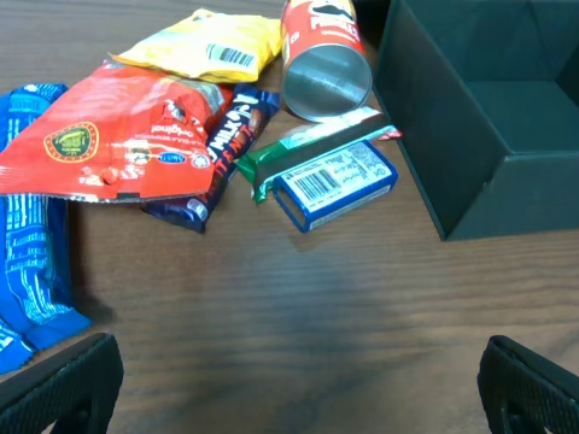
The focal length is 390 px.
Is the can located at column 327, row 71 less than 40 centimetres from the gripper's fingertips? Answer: Yes
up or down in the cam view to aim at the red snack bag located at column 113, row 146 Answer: Up
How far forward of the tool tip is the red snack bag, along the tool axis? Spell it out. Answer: Fourteen centimetres
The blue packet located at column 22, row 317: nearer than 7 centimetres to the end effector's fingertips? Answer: No
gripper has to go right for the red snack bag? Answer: No
